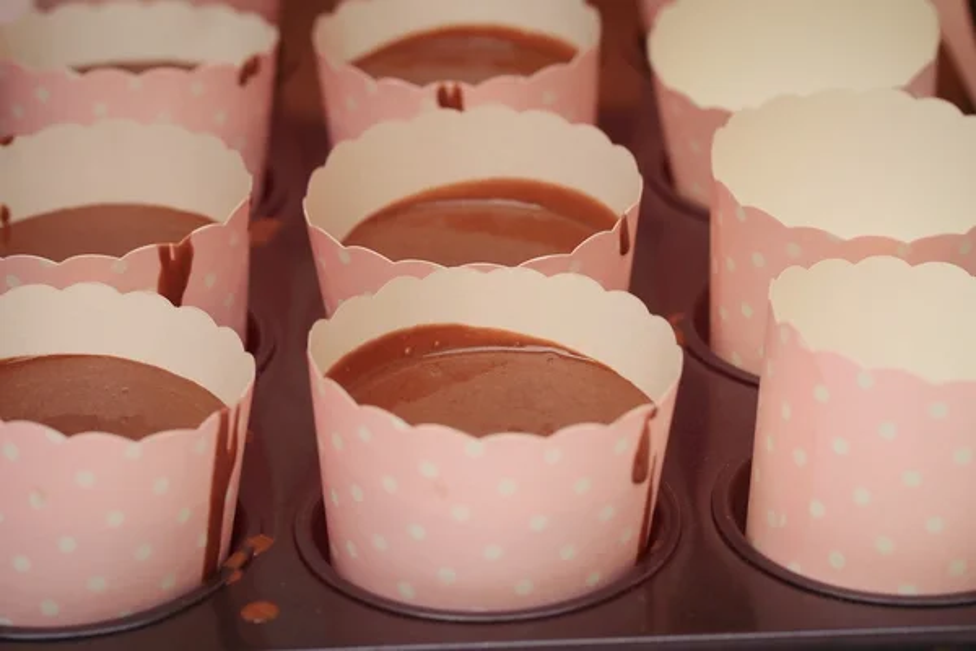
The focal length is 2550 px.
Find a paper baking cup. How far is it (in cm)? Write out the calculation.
Position in the image: (495, 480)
Endpoints: (332, 542), (677, 347)
Apparent size = √((677 − 332)² + (542 − 347)²) = 396 px
Real size ≈ 7.0 cm
Depth = focal length × real size / apparent size = 2550 × 7.0 / 396 = 45.1 cm
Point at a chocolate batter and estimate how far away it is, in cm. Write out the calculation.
Position in the image: (482, 381)
Endpoints: (332, 368), (648, 401)
Apparent size = √((648 − 332)² + (401 − 368)²) = 318 px
Real size ≈ 6.1 cm
Depth = focal length × real size / apparent size = 2550 × 6.1 / 318 = 48.9 cm
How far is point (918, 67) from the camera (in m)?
0.589
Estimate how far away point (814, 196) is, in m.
0.559
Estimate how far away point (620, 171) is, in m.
0.543
